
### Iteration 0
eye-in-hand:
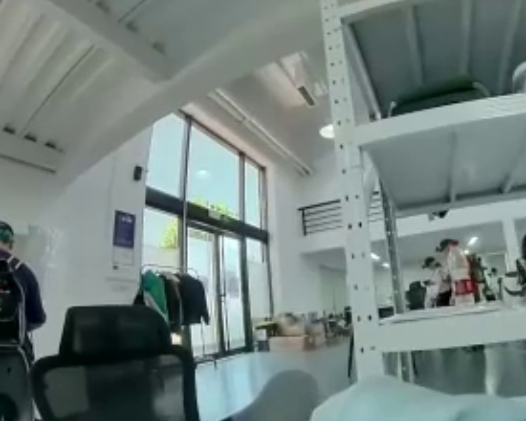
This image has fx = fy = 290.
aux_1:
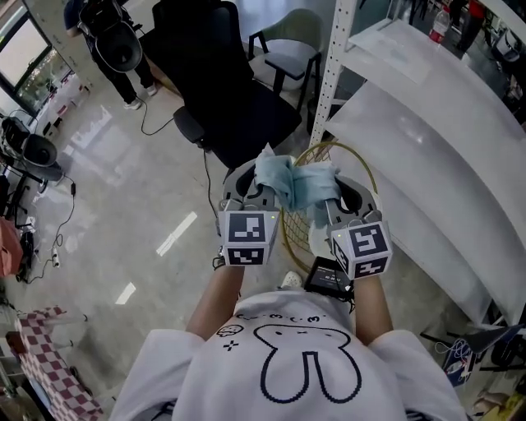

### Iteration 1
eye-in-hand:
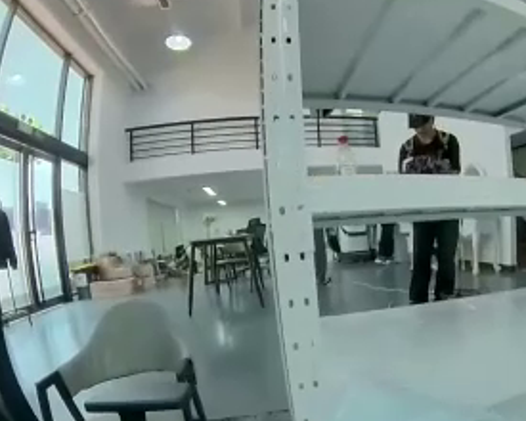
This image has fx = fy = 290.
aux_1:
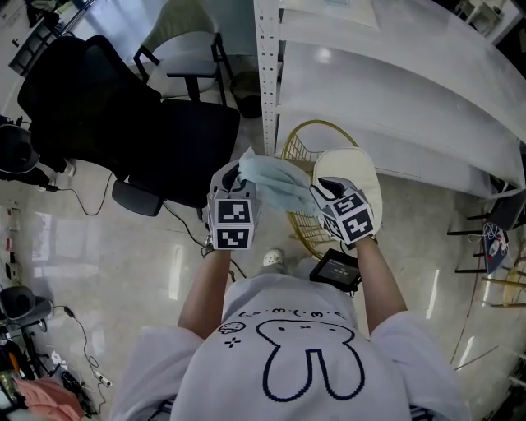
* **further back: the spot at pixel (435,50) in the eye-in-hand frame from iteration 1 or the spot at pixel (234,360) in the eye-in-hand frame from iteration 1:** The spot at pixel (234,360) in the eye-in-hand frame from iteration 1.
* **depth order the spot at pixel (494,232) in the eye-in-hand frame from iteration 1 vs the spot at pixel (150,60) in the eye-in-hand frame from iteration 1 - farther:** The spot at pixel (150,60) in the eye-in-hand frame from iteration 1.
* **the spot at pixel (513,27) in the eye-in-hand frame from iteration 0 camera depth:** 641 mm.
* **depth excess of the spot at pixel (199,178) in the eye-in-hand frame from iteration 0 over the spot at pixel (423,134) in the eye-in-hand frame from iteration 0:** 4864 mm.
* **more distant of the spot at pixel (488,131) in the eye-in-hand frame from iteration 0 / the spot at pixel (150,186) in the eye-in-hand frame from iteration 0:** The spot at pixel (150,186) in the eye-in-hand frame from iteration 0.
